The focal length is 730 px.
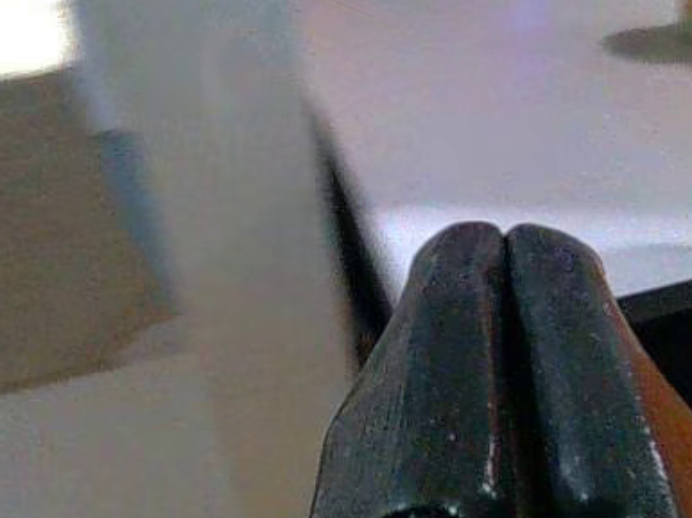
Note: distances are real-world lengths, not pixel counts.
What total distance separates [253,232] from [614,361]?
1.163 ft

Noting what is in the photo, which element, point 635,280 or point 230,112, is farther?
point 230,112

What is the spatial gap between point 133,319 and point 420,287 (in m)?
0.372

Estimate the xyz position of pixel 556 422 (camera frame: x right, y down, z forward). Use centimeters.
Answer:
(1.8, 1.4, 6.0)

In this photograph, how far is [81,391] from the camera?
1.491ft

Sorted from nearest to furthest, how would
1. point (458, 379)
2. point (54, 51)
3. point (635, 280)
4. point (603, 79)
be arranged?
point (458, 379), point (635, 280), point (54, 51), point (603, 79)

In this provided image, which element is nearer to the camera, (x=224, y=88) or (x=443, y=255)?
(x=443, y=255)

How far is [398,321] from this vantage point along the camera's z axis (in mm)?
75

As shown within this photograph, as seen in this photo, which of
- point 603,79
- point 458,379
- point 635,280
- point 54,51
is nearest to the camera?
point 458,379

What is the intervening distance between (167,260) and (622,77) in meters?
0.324

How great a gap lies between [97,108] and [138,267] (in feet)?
0.306

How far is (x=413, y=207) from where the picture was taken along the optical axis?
0.368 meters

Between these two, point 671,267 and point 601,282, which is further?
point 671,267

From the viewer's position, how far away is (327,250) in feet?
1.392

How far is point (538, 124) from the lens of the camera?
437 millimetres

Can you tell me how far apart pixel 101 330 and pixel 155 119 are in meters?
0.132

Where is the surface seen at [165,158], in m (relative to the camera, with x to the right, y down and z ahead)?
(-0.089, -0.051, 0.374)

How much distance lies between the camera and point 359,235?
1.204 ft

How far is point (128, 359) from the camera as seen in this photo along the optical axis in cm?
44.3

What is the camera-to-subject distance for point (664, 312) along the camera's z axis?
28.0cm

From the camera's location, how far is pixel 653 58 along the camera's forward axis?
50.5 cm

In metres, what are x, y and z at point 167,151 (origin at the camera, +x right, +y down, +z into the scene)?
(-0.088, -0.054, 0.372)
